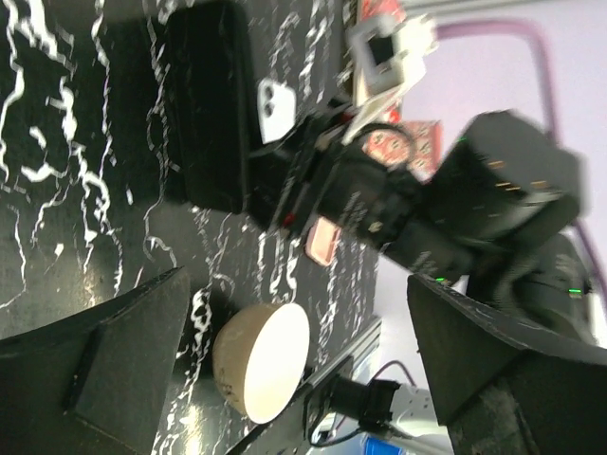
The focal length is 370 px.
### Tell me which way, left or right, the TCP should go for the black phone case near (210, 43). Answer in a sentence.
The black phone case near (210, 43) lies to the gripper's left.

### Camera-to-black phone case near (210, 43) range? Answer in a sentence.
The black phone case near (210, 43) lies at roughly 10 in from the camera.

